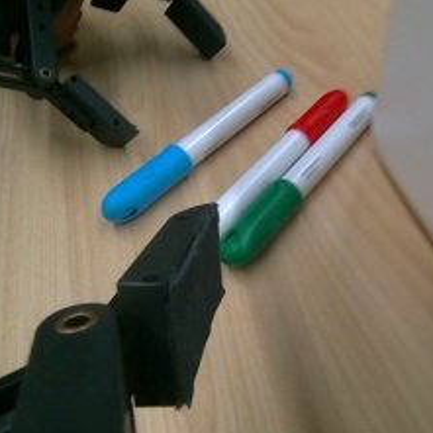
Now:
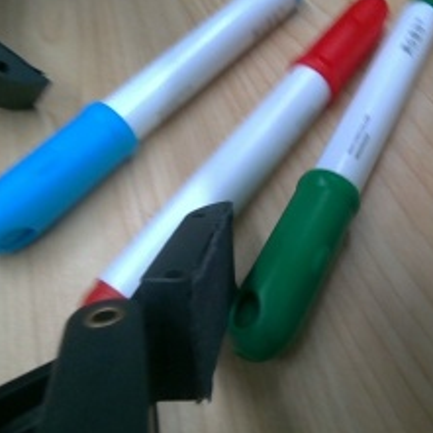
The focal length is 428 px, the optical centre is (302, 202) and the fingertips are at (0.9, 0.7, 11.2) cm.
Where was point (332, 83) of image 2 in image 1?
[309, 141]
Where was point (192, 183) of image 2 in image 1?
[225, 195]
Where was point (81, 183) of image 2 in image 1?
[163, 186]
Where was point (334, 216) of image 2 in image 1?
[285, 204]
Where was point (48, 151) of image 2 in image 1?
[148, 167]
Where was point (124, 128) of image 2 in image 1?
[185, 158]
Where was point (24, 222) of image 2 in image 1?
[134, 204]
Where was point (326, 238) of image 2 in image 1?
[278, 215]
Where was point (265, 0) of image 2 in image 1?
[269, 88]
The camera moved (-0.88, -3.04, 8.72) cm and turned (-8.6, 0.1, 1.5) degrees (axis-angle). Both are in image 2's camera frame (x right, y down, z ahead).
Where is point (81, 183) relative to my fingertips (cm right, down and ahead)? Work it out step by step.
Match in image 1: (163, 186)
Lens distortion: small
Without the rotation = (163, 186) rotated by (8.6, -0.1, -1.5) degrees = (159, 125)
Shift in x = 159 - 81 = 78 px
Pixels from centre = 159 - 302 = -143 px
Depth = (focal length × move right - pixels from centre × move ahead) / shift = (428 × (-0.88) - (-143) × 8.72) / 78 = (-376.64 - (-1246.96)) / 78 = 870.32 / 78 = 11.2 cm
Right of the camera = (x - centre x) × depth / focal length = (81 - 302) × 11.2 / 428 = -5.8 cm
Down from the camera = (y - centre y) × depth / focal length = (183 - 202) × 11.2 / 428 = -0.5 cm
Offset = (right, down, depth) - fingertips = (-5.8, -0.5, 11.2) - (0.9, 0.7, 11.2) = (-6.7, -1.2, 0.0) cm
Would closing now pinch that exact spot? no
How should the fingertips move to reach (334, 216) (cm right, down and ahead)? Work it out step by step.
Match in image 1: (285, 204)
Lens distortion: small
Without the rotation = (285, 204) rotated by (8.6, -0.1, -1.5) degrees = (283, 140)
Shift in y = 140 - 216 = -76 px
Pixels from centre = 140 - 202 = -62 px
Depth = (focal length × move down - pixels from centre × move ahead) / shift = (428 × (-3.04) - (-62) × 8.72) / (-76) = (-1301.12 - (-540.64)) / (-76) = -760.48 / (-76) = 10.0 cm
Right of the camera = (x - centre x) × depth / focal length = (334 - 302) × 10.0 / 428 = 0.7 cm
Down from the camera = (y - centre y) × depth / focal length = (216 - 202) × 10.0 / 428 = 0.3 cm
Offset = (right, down, depth) - fingertips = (0.7, 0.3, 10.0) - (0.9, 0.7, 11.2) = (-0.2, -0.4, -1.2) cm
Would closing now pinch that exact spot? yes
